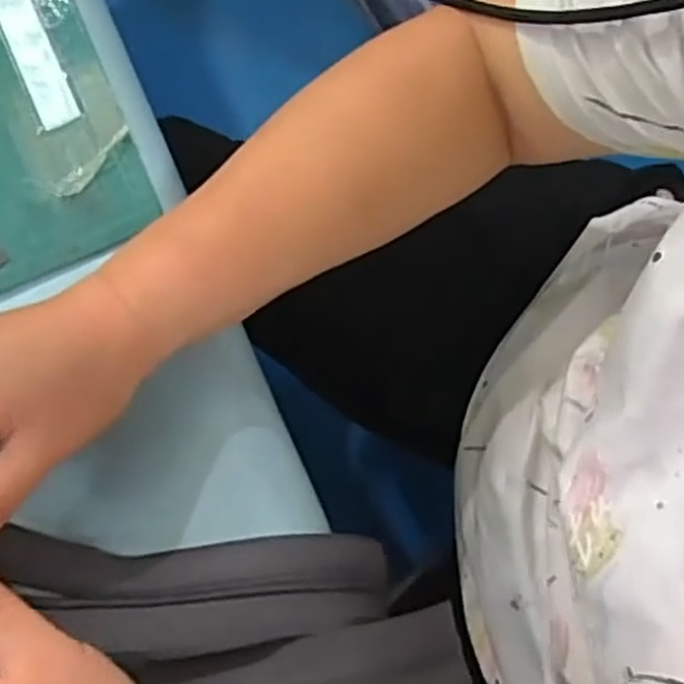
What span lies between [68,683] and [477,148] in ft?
0.90

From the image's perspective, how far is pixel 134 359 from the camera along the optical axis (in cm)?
32.4

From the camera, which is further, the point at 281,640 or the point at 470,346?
the point at 470,346

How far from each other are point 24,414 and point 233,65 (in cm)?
98.1

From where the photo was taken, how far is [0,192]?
384mm

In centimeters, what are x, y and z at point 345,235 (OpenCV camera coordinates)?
(0.2, -5.2, 37.0)

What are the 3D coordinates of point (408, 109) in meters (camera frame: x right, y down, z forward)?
(0.030, -0.108, 0.349)

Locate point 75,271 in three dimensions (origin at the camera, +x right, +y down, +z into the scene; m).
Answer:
(-0.126, -0.034, 0.374)

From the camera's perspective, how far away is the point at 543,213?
495 mm

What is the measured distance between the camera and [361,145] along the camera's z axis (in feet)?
1.16

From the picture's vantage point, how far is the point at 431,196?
1.235ft

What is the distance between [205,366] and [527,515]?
0.623 ft

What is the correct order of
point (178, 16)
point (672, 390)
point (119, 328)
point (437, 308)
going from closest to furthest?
point (672, 390), point (119, 328), point (437, 308), point (178, 16)

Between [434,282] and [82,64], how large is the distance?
248 mm

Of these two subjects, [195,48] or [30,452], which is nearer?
[30,452]

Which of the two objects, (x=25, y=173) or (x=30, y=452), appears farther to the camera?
(x=25, y=173)

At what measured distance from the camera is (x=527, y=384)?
44.2 centimetres

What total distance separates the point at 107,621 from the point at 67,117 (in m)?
0.23

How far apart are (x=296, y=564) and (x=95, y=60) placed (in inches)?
10.56

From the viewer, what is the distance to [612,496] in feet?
1.06

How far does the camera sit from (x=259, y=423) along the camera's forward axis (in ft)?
1.22

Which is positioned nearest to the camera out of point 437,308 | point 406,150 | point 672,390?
point 672,390

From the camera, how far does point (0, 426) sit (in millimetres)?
301
